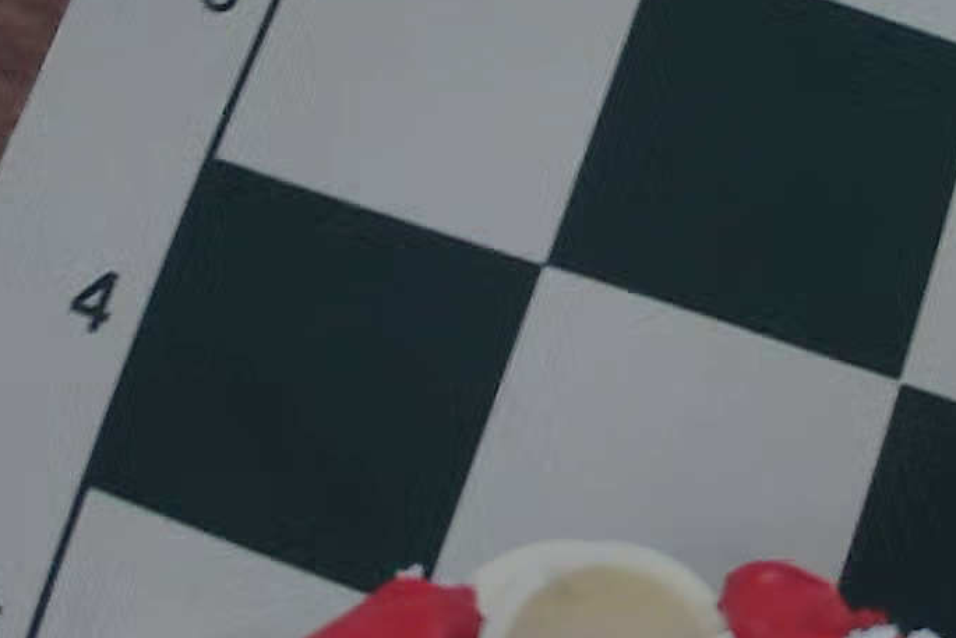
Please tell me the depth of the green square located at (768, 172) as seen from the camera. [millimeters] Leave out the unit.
177
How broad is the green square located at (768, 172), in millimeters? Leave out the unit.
37
